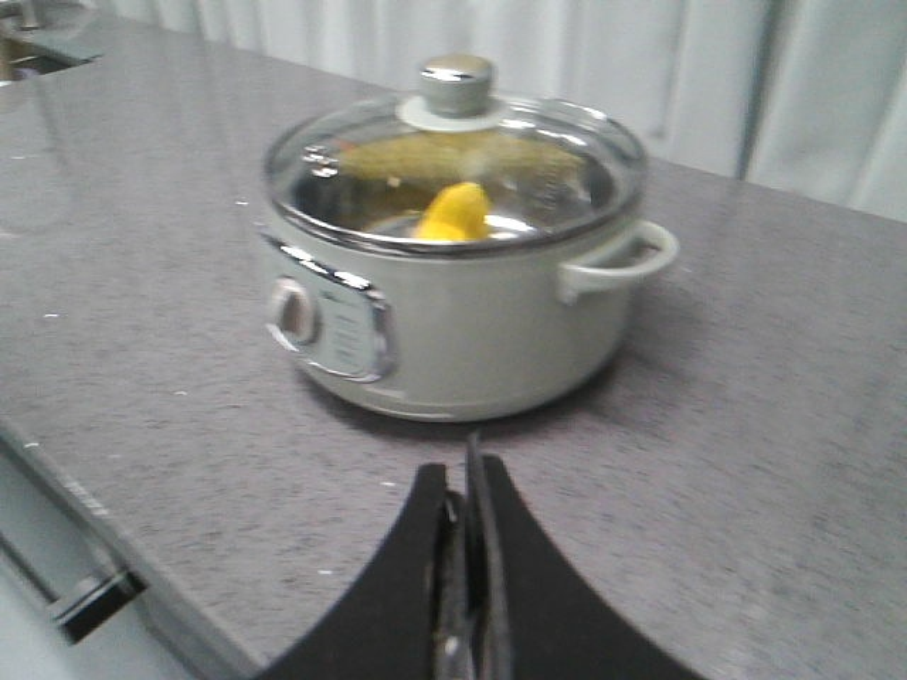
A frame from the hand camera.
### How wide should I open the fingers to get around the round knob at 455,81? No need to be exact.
0.04 m

